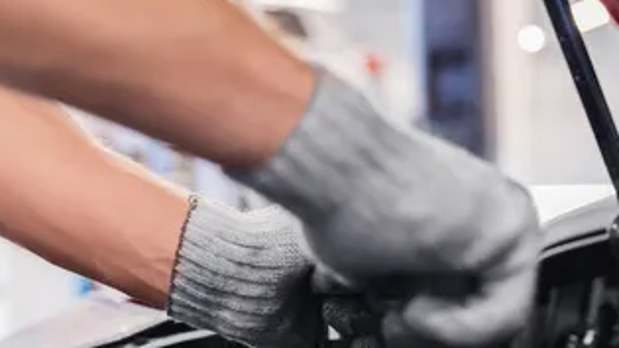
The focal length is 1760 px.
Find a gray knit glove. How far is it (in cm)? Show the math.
Position in the image: (407, 221)
Opposite edges: (297, 126), (525, 323)
Apparent span = sqrt((525 - 297)**2 + (323 - 126)**2) = 301 px
Real span ~ 18.5 cm
Depth = focal length * real span / apparent span = 1760 * 18.5 / 301 = 108.2 cm
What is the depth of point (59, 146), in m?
1.371
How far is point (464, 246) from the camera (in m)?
1.098
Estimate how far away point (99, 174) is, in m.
1.372
